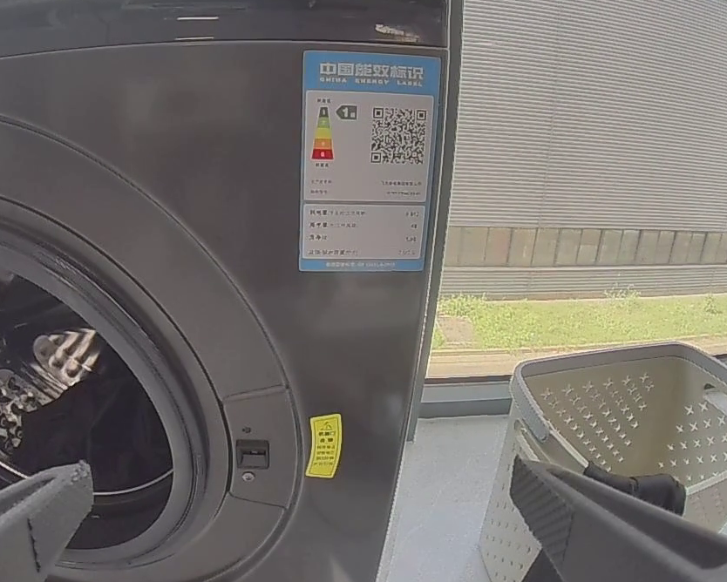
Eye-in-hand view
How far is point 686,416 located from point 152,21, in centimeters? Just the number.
91.4
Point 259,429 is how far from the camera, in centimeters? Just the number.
28.4
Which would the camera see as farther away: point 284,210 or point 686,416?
point 686,416
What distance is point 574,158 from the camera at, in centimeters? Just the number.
91.2
